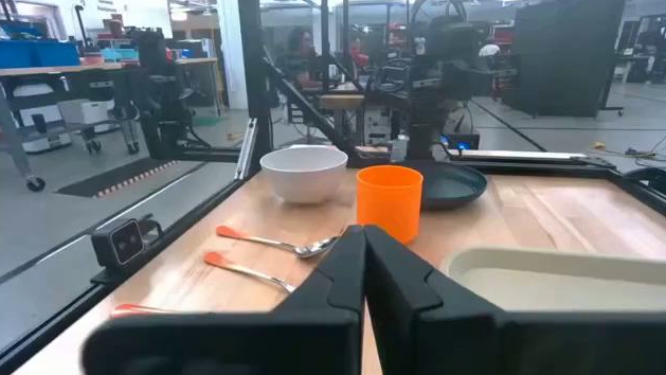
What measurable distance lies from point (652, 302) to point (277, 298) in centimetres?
38.3

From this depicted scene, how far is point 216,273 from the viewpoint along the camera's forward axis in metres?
0.41

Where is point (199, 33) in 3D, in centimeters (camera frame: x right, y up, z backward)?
(-172.4, 199.2, -441.5)

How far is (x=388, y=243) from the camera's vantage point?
0.09 metres

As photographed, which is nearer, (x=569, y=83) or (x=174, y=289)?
(x=174, y=289)

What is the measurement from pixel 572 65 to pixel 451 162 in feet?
15.32

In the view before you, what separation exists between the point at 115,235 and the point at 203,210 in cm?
17.8

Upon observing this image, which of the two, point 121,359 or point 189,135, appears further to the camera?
point 189,135

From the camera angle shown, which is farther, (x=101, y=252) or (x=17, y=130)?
(x=17, y=130)

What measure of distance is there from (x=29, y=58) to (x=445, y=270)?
3220mm

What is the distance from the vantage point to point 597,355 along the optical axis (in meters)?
0.03

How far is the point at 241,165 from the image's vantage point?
0.74 meters

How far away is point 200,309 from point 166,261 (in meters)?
0.12

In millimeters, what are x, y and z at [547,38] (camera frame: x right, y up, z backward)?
(2697, 1866, -4267)

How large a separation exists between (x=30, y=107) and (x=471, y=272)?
418.0 cm

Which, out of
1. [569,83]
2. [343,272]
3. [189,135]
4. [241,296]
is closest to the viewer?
[343,272]

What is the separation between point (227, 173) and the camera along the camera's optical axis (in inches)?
33.77

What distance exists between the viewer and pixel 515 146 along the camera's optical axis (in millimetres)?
3202

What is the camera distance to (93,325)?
0.33m

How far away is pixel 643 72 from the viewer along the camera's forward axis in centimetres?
440.6

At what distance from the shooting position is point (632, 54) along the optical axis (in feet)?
14.39

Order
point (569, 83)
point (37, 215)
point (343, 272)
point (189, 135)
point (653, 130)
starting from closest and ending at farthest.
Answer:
1. point (343, 272)
2. point (189, 135)
3. point (37, 215)
4. point (653, 130)
5. point (569, 83)

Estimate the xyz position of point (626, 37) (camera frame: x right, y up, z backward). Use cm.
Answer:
(376.6, 192.3, -436.8)
